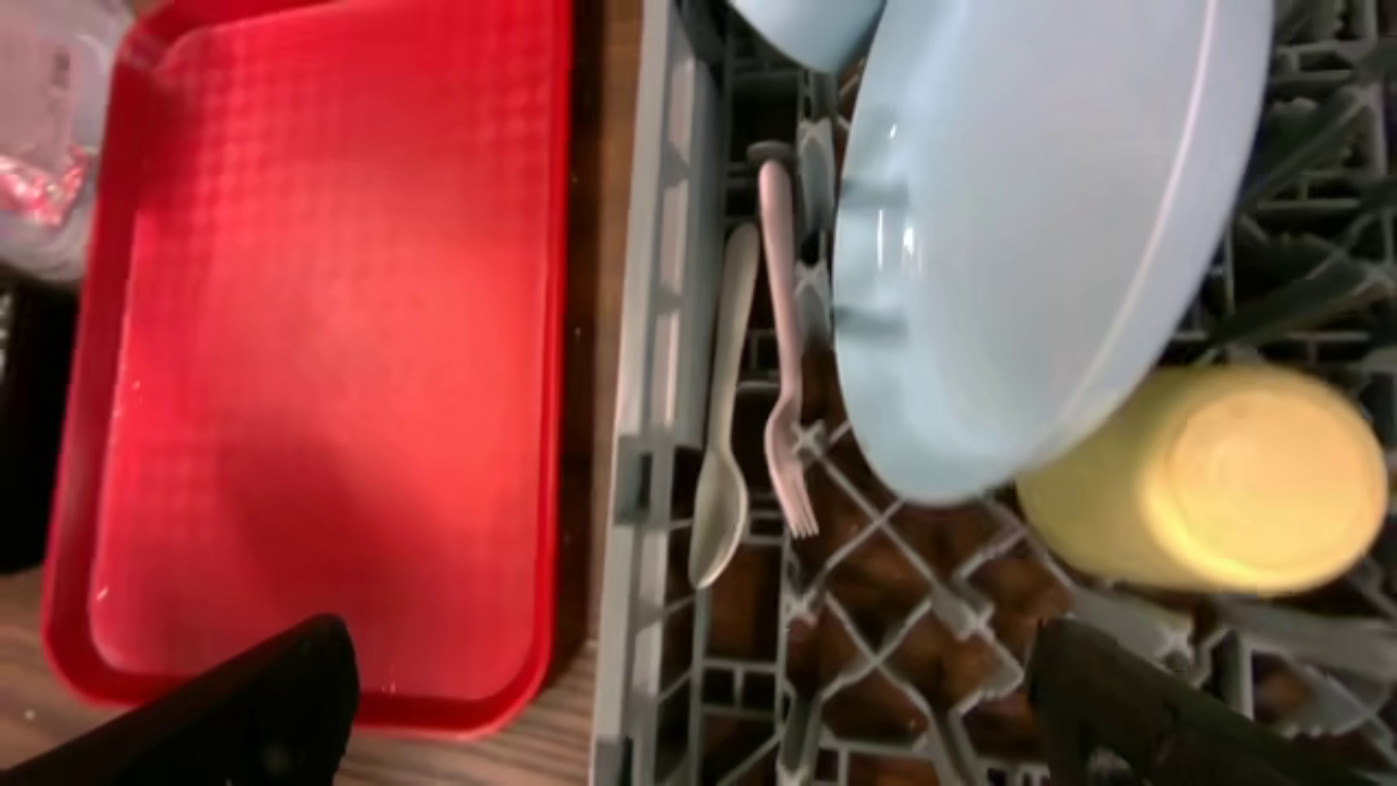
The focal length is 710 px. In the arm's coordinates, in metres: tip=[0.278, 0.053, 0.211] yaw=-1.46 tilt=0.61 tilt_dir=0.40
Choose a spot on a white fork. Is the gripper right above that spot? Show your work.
White fork: pixel (786, 324)
Spot straight below the gripper: (791, 546)
Gap right in the picture ≈ -0.001 m
Gap up in the picture ≈ 0.095 m
Picture right, in the arm's axes = (cos(yaw), sin(yaw)) = (cos(-1.46), sin(-1.46)) = (0.111, -0.994)
Picture up, in the arm's axes = (-sin(yaw), cos(yaw)) = (0.994, 0.111)
Move = gap right · picture right + gap up · picture up = -0.001 · (0.111, -0.994) + 0.095 · (0.994, 0.111) = (0.094, 0.012) m
Goal = tip + move = (0.278, 0.053) + (0.094, 0.012) = (0.372, 0.065) m
Length of the move = √(0.094² + 0.012²) = 0.095 m
Lined up (within 0.02 m)? 0.095 ≥ 0.02, so no
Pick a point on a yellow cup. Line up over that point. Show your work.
Yellow cup: pixel (1212, 481)
Spot straight below the gripper: (791, 546)
Gap right in the picture ≈ 0.110 m
Gap up in the picture ≈ 0.025 m
Picture right, in the arm's axes = (cos(yaw), sin(yaw)) = (cos(-1.46), sin(-1.46)) = (0.111, -0.994)
Picture up, in the arm's axes = (-sin(yaw), cos(yaw)) = (0.994, 0.111)
Move = gap right · picture right + gap up · picture up = 0.110 · (0.111, -0.994) + 0.025 · (0.994, 0.111) = (0.037, -0.107) m
Goal = tip + move = (0.278, 0.053) + (0.037, -0.107) = (0.315, -0.054) m
Length of the move = √(0.037² + (-0.107)²) = 0.113 m
Lined up already (within 0.02 m)? 0.113 ≥ 0.02, so no
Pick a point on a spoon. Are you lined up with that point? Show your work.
Spoon: pixel (721, 472)
Spot straight below the gripper: (791, 546)
Gap right in the picture ≈ -0.027 m
Gap up in the picture ≈ 0.030 m
Picture right, in the arm's axes = (cos(yaw), sin(yaw)) = (cos(-1.46), sin(-1.46)) = (0.111, -0.994)
Picture up, in the arm's axes = (-sin(yaw), cos(yaw)) = (0.994, 0.111)
Move = gap right · picture right + gap up · picture up = -0.027 · (0.111, -0.994) + 0.030 · (0.994, 0.111) = (0.027, 0.030) m
Goal = tip + move = (0.278, 0.053) + (0.027, 0.030) = (0.305, 0.083) m
Length of the move = √(0.027² + 0.030²) = 0.040 m
Lined up (within 0.02 m)? 0.040 ≥ 0.02, so no
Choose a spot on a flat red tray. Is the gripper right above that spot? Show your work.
Flat red tray: pixel (328, 328)
Spot straight below the gripper: (791, 546)
Gap right in the picture ≈ -0.249 m
Gap up in the picture ≈ 0.110 m
Picture right, in the arm's axes = (cos(yaw), sin(yaw)) = (cos(-1.46), sin(-1.46)) = (0.111, -0.994)
Picture up, in the arm's axes = (-sin(yaw), cos(yaw)) = (0.994, 0.111)
Move = gap right · picture right + gap up · picture up = -0.249 · (0.111, -0.994) + 0.110 · (0.994, 0.111) = (0.082, 0.260) m
Goal = tip + move = (0.278, 0.053) + (0.082, 0.260) = (0.360, 0.313) m
Length of the move = √(0.082² + 0.260²) = 0.273 m
Lined up (within 0.02 m)? 0.273 ≥ 0.02, so no
